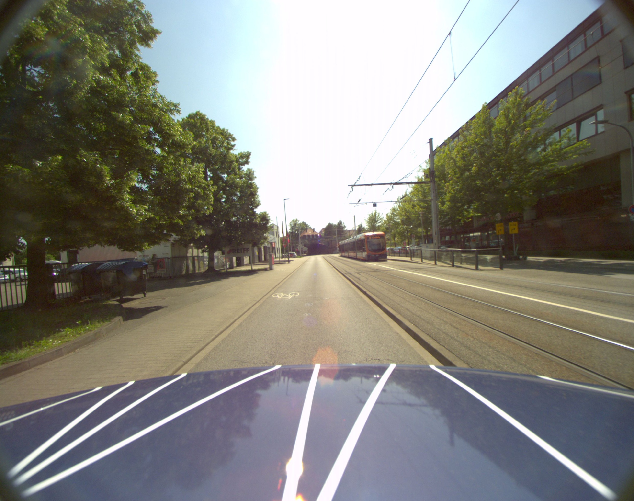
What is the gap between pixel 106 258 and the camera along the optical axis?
26852 millimetres

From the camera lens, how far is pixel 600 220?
15605 mm

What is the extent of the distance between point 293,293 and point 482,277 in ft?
26.9

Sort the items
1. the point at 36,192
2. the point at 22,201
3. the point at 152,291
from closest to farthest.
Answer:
1. the point at 36,192
2. the point at 22,201
3. the point at 152,291

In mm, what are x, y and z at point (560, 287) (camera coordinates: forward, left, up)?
(6817, -7422, -1068)

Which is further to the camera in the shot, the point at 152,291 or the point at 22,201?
the point at 152,291

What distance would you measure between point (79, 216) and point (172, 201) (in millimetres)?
2070

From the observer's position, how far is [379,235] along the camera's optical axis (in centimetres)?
2389

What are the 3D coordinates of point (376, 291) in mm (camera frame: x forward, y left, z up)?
(8146, -2121, -1403)

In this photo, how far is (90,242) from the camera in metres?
4.90

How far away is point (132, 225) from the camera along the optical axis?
509 centimetres

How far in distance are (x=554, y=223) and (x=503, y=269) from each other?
36.9 feet

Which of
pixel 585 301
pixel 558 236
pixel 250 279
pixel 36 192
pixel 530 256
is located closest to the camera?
pixel 36 192

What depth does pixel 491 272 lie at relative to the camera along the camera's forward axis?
1131 cm

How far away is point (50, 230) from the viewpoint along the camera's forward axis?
181 inches

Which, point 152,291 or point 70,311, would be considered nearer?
point 70,311

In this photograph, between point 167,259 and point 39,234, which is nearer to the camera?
point 39,234

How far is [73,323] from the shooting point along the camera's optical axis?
5.03 m

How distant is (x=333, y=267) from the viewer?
2203cm

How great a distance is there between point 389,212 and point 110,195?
1555 inches

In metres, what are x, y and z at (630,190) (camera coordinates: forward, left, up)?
(15.22, -21.33, 4.28)

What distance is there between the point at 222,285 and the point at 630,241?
25067 millimetres

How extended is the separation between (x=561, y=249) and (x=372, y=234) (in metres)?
15.2
